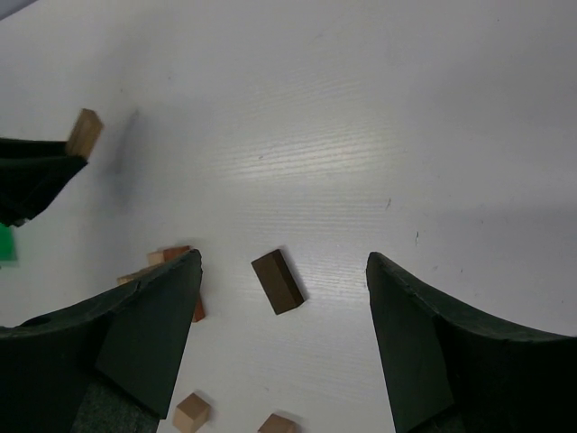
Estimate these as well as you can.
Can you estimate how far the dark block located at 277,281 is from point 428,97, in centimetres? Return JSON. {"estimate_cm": 21.3}
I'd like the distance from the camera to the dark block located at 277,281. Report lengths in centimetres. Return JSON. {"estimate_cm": 35.1}
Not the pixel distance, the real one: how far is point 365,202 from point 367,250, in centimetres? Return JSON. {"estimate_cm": 4.3}
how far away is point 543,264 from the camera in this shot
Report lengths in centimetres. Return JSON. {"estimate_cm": 25.8}
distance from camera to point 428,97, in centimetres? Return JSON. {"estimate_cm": 27.7}
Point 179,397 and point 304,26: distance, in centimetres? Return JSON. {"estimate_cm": 46.8}
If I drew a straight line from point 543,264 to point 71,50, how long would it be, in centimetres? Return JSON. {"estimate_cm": 58.1}
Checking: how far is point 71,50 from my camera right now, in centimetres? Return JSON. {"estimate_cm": 46.5}
